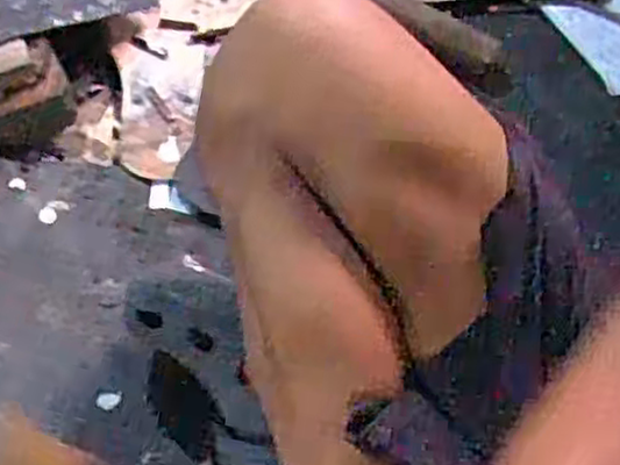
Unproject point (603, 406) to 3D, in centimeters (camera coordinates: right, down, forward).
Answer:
(12.2, 7.2, 38.5)

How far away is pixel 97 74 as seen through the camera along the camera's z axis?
0.655 m

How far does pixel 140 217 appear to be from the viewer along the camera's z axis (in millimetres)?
612

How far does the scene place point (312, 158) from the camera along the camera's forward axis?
0.442 meters

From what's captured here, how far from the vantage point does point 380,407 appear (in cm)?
43.3

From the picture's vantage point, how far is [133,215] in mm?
612

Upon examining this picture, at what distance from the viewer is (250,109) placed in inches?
17.75

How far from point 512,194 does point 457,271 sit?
0.048 metres

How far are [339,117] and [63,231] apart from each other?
25.5cm

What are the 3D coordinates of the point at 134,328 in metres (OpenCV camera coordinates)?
(-0.107, 0.057, 0.509)

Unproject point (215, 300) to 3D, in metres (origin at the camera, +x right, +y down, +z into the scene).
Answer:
(-0.056, 0.039, 0.494)

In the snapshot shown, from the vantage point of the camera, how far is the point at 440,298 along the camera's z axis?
0.444 m

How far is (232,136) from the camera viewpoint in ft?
1.508

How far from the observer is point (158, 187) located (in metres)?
0.624
